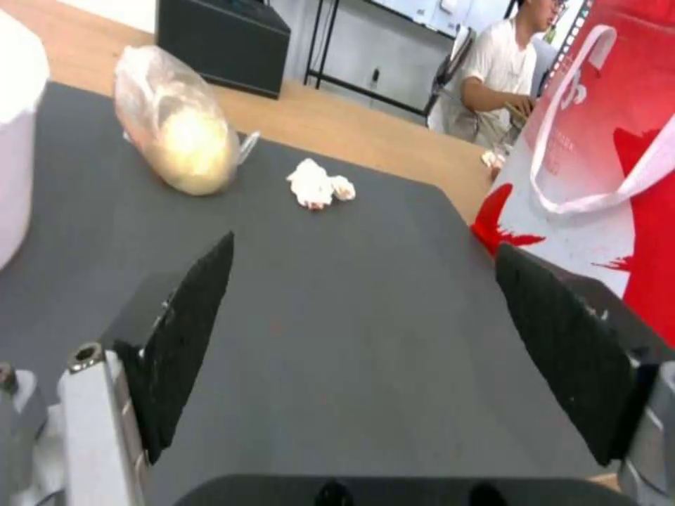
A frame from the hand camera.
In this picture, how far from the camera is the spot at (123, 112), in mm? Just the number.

306

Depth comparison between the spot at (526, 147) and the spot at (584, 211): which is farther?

spot at (526, 147)

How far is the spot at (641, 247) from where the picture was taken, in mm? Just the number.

314

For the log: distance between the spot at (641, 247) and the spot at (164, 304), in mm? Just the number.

397

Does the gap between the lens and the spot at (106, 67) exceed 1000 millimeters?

No.

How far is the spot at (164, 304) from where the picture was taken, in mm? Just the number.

86

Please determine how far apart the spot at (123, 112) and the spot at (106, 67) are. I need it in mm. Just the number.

238

